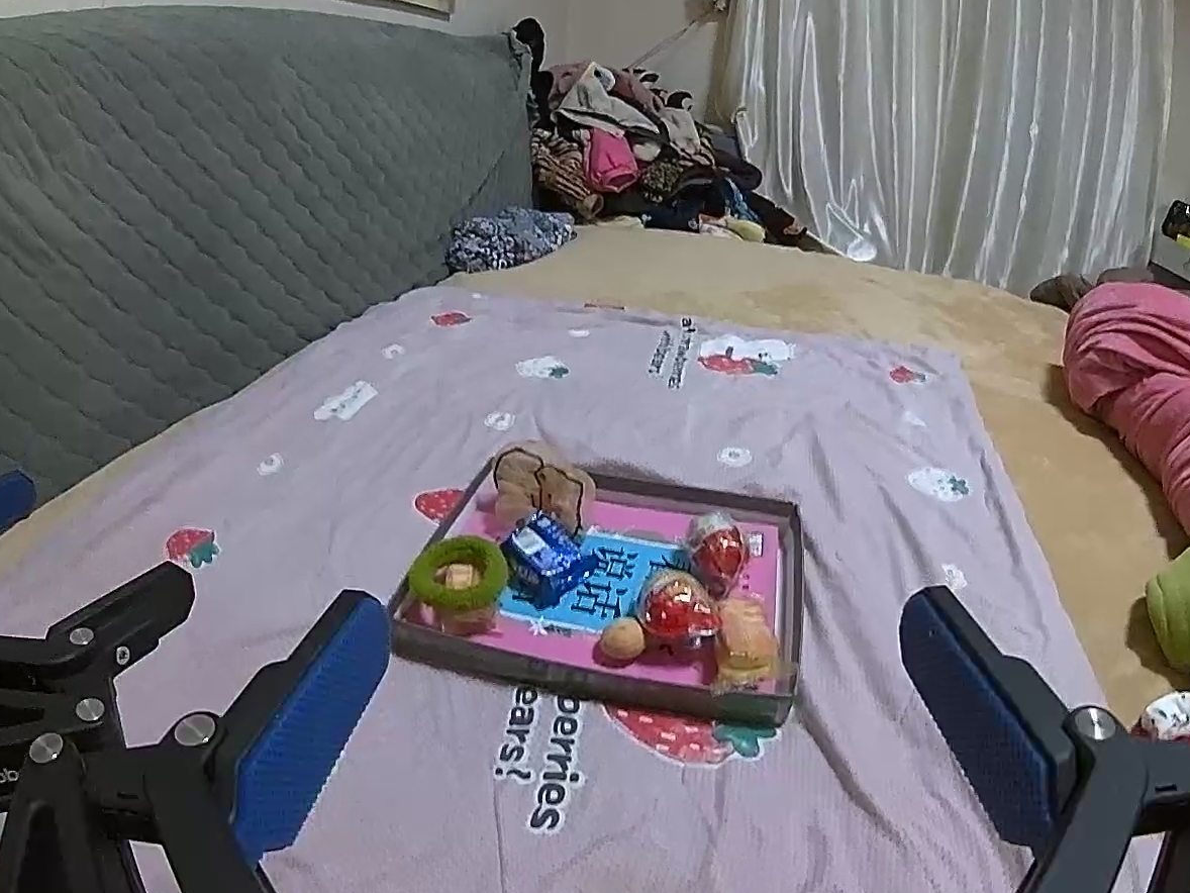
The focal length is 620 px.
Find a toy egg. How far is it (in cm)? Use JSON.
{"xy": [674, 608], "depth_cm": 42.0}
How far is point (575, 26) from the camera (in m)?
2.400
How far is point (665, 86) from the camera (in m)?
2.472
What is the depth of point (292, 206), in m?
0.865
